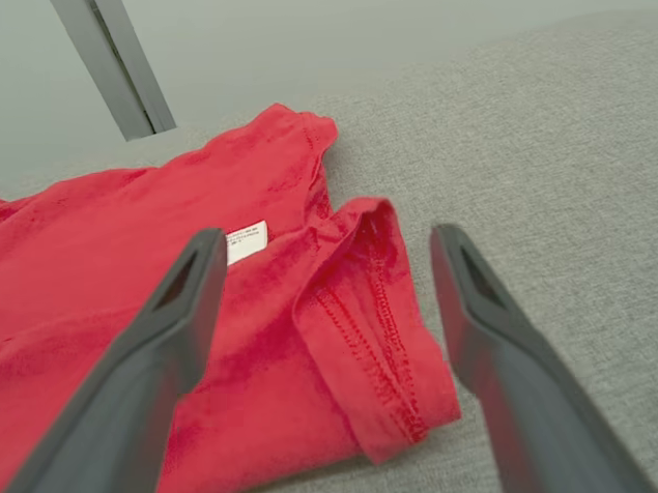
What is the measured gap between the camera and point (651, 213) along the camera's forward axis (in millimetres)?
219

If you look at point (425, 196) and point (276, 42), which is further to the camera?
point (276, 42)

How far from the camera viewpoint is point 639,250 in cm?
20.6

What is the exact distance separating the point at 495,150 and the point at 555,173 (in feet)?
0.112

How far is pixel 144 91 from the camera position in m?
0.662

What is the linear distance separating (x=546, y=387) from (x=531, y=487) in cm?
1.3

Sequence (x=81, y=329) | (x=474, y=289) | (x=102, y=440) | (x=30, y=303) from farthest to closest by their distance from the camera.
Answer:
1. (x=30, y=303)
2. (x=81, y=329)
3. (x=474, y=289)
4. (x=102, y=440)

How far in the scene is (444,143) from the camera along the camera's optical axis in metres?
0.284

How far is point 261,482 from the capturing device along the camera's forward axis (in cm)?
16.1

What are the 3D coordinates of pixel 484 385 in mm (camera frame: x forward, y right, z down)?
(81, 24, 21)

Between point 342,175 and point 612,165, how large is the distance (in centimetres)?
13.3

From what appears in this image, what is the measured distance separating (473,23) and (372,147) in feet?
1.543

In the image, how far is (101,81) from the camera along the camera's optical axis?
64.3 cm

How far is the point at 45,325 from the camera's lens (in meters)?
0.215

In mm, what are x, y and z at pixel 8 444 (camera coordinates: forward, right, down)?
(189, -119, 74)

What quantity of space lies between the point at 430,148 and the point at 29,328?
215 mm

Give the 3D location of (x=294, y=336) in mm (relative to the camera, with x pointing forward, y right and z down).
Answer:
(188, -12, 32)

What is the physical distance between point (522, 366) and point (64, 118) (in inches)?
28.52

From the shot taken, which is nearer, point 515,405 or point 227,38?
point 515,405

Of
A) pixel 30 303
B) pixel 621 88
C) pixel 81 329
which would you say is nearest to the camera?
pixel 81 329

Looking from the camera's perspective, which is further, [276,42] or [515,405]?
[276,42]

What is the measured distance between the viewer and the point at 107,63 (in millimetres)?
630

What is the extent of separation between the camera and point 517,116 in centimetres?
29.4
